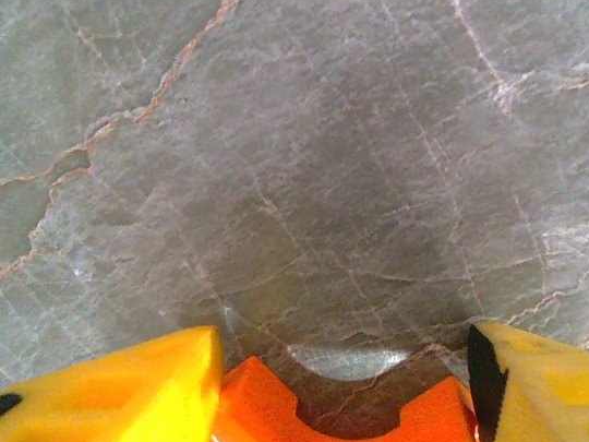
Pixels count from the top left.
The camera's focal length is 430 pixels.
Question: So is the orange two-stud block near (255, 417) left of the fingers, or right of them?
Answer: Left

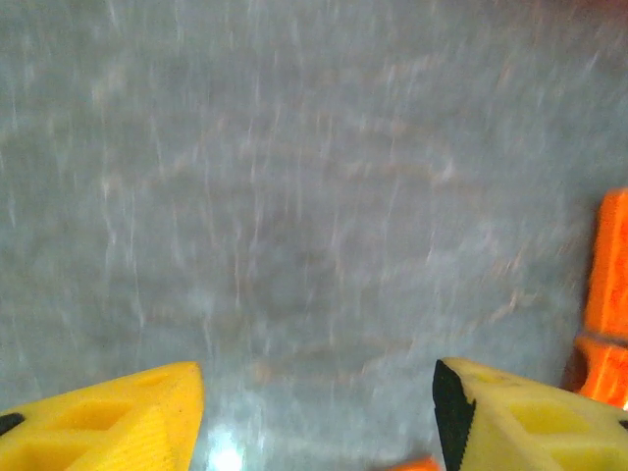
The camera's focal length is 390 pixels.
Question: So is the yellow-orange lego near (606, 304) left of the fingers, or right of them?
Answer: Right

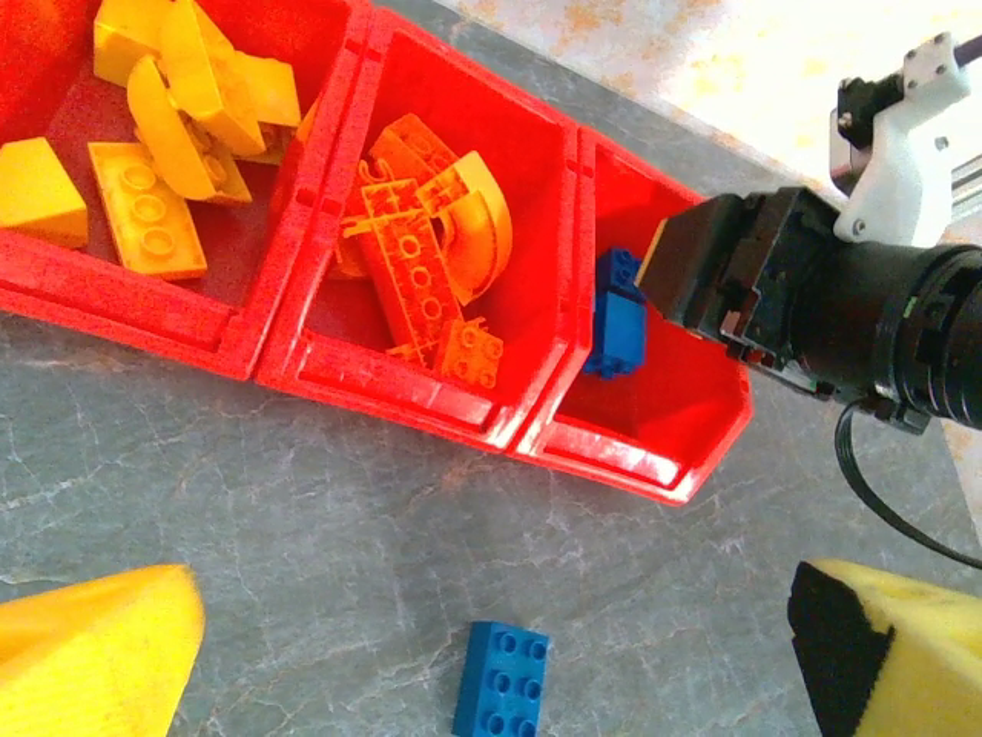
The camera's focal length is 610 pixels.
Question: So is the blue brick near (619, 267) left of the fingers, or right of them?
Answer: Right

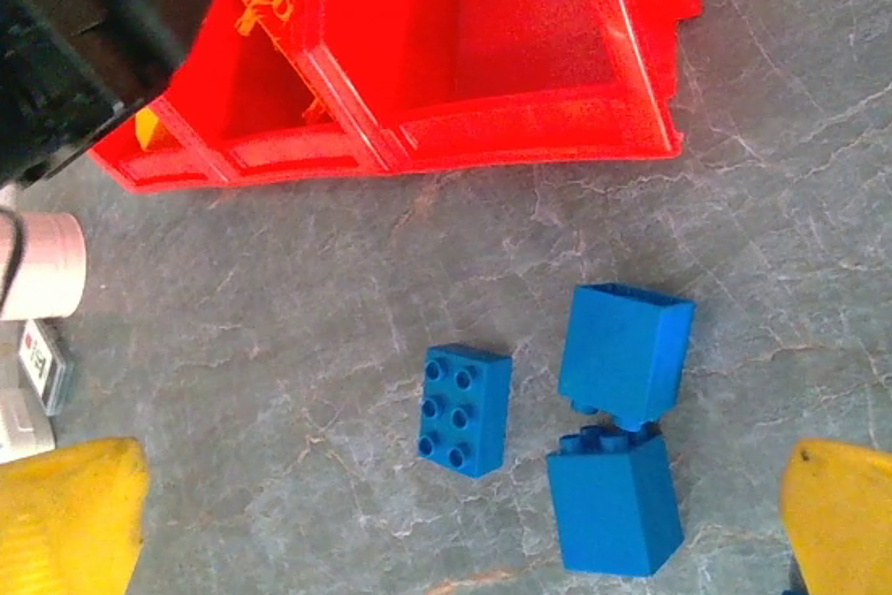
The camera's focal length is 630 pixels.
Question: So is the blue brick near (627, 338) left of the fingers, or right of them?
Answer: Right

